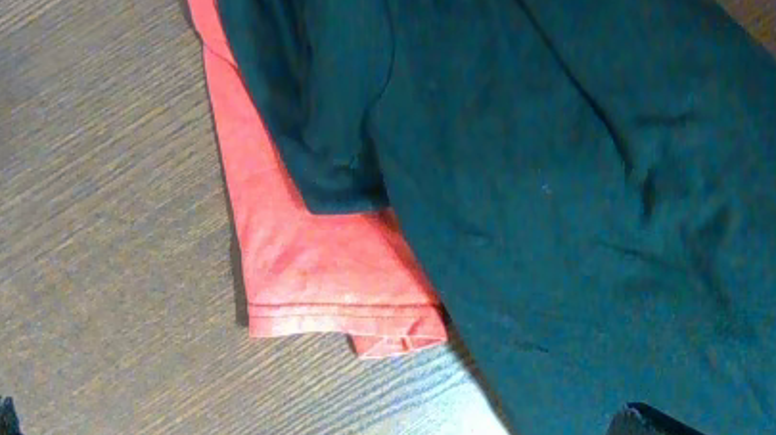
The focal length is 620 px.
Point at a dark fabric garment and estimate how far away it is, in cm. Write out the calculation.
Pixel: (506, 75)
Opposite edges: (447, 302), (756, 45)
Size in pixels = sqrt((756 - 447)**2 + (302 - 45)**2) = 402 px
True size ~ 19.7 cm
Distance from the camera = focal length * true size / size in pixels = 620 * 19.7 / 402 = 30.4 cm
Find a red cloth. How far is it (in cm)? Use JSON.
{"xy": [332, 276], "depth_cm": 29.9}
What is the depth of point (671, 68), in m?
0.29
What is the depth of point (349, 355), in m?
0.31
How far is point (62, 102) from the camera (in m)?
0.31
